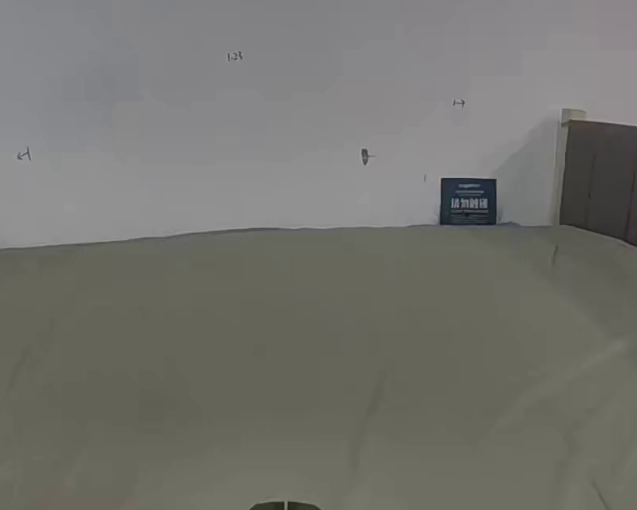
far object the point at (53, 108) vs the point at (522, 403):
the point at (53, 108)
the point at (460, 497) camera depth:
0.324 m
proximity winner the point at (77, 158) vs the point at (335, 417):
the point at (335, 417)
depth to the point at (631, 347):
0.519 m
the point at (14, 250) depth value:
1.109 m
